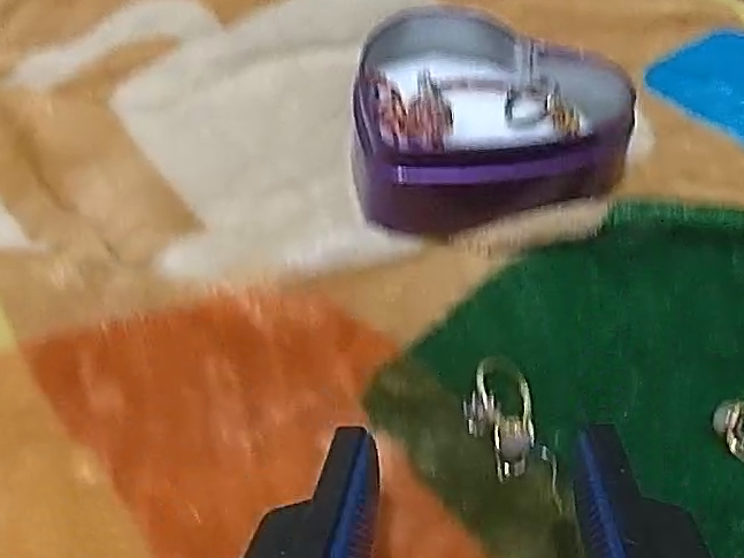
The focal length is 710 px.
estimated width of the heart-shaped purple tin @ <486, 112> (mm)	91
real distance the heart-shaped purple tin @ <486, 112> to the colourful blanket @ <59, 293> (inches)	6
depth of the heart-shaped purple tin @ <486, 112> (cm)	25
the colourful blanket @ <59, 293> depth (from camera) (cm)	16
